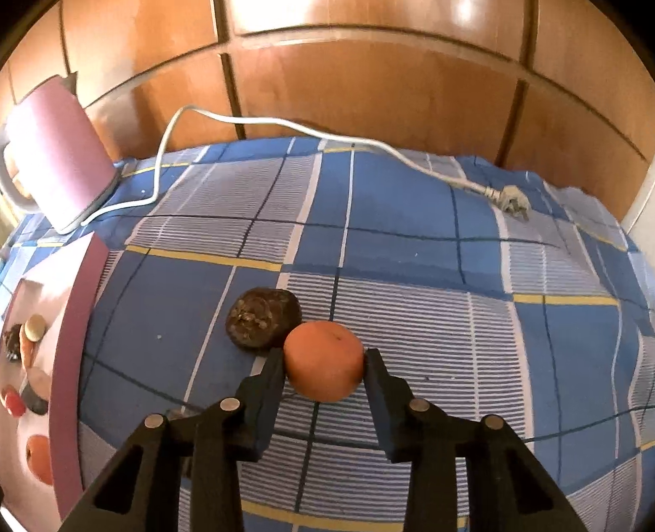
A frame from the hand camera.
Input: Tell me how far into the scene pixel (427, 192) sits, measured from the camera. Report lengths in cm. Number only.
Output: 21.0
Input: Tell me how far into the scene pixel (169, 259) sits, measured from the camera. Report lengths in cm. Number only.
Output: 19.2
Input: Tell me how far into the scene pixel (461, 426) sits, measured from the camera. Report lengths in cm. Number only.
Output: 6.4
Input: Tell me how far into the scene pixel (300, 78) sits, measured from the camera. Report lengths in cm. Number only.
Output: 27.0
